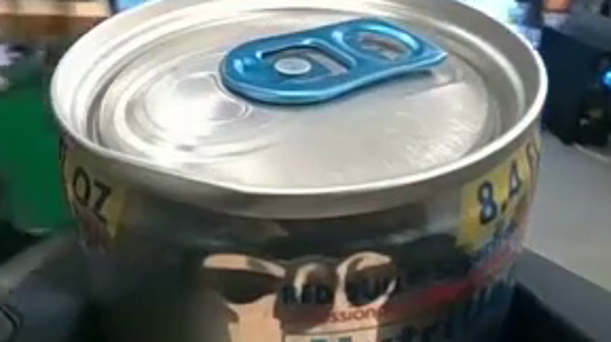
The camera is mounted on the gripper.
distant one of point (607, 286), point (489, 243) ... point (607, 286)
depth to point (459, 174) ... 6.7 centimeters
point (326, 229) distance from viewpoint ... 6.3 centimeters
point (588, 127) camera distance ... 330.1 centimeters
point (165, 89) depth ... 7.7 centimeters
